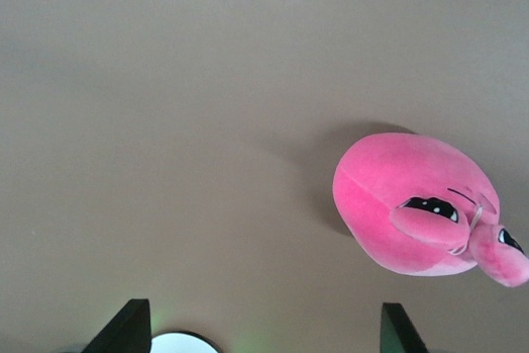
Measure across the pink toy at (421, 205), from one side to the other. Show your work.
Physical size ≈ 15.6 cm
Edges: (334, 195), (499, 215)
Size in the image = sqrt((499 - 334)^2 + (215 - 195)^2) = 166 px
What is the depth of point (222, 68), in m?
0.459
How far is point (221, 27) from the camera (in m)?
0.444
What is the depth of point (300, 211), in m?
0.510
